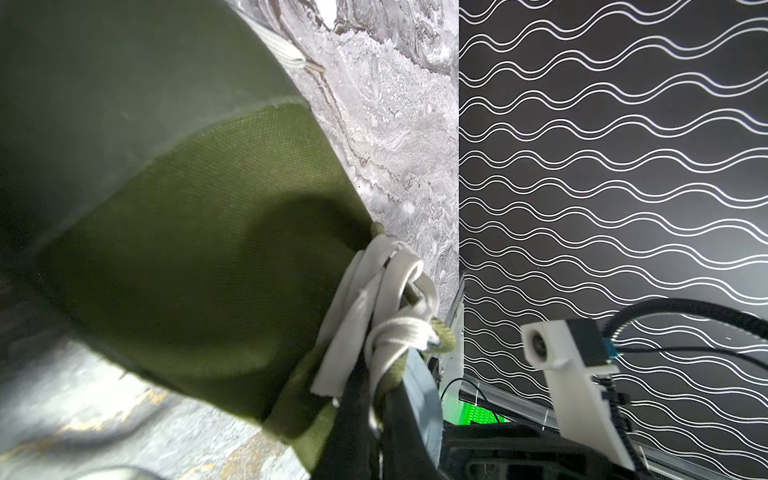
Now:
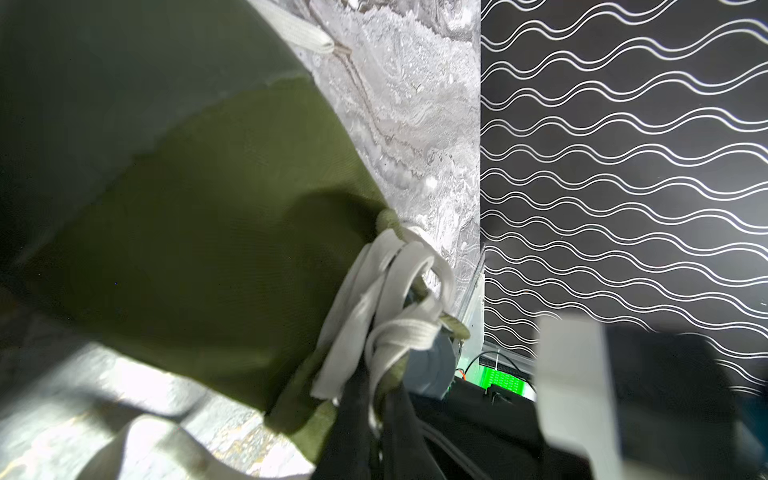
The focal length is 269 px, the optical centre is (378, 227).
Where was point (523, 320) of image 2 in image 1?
[503, 352]
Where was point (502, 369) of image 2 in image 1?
[482, 404]
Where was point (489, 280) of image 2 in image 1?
[468, 309]
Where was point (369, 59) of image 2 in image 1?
[344, 79]
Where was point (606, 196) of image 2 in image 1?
[579, 228]
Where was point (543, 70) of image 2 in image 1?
[518, 107]
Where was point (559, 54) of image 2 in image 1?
[533, 92]
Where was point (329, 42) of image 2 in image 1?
[300, 58]
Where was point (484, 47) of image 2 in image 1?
[462, 82]
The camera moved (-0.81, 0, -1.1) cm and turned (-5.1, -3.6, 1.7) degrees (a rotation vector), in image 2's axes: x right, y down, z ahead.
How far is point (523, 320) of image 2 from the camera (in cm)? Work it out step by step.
Same point in image 1: (503, 352)
Lens distortion: small, but non-square pixels can throw off triangulation
Depth ≈ 60.9 cm
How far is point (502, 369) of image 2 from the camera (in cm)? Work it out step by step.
Same point in image 1: (482, 404)
Lens distortion: small, but non-square pixels can throw off triangulation
Depth ≈ 67.9 cm
